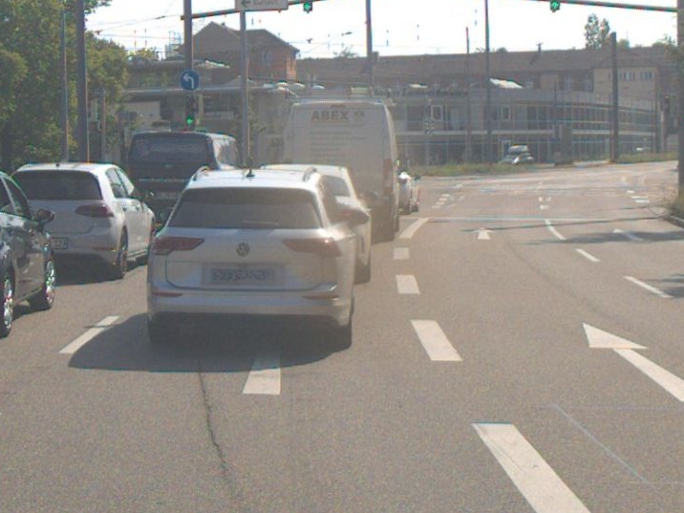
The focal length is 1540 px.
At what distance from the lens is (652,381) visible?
1135cm

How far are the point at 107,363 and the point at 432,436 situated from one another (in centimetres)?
364

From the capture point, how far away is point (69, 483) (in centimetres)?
746

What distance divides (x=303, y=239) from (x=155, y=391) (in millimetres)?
2431

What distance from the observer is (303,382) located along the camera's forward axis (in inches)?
427

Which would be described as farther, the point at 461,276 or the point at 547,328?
the point at 461,276

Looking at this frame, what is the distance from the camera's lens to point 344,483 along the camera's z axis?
7528 mm

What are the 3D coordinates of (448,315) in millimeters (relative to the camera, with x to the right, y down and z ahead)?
(1051, 556, 15723)

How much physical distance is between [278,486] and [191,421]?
190 centimetres

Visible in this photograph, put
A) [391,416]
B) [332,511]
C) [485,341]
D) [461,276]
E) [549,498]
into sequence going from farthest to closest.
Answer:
1. [461,276]
2. [485,341]
3. [391,416]
4. [549,498]
5. [332,511]

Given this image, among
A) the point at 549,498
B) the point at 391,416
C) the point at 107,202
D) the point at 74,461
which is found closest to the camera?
the point at 549,498

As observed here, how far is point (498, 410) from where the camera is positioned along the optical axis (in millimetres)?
9822

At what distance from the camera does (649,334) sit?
14.3 m

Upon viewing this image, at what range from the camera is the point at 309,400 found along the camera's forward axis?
33.2 ft

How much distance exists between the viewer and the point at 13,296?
44.7 feet

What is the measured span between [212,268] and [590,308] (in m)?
5.90

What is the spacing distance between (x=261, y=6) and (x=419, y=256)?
2027 cm

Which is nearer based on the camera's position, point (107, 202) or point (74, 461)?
point (74, 461)

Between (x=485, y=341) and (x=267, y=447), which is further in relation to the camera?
(x=485, y=341)

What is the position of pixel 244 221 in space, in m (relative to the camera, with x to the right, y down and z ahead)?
(-0.78, -0.27, 12.32)

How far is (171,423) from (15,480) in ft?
5.61

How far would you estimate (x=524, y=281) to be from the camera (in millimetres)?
19970

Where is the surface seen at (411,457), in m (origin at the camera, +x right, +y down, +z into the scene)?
(0.35, 1.00, 8.28)
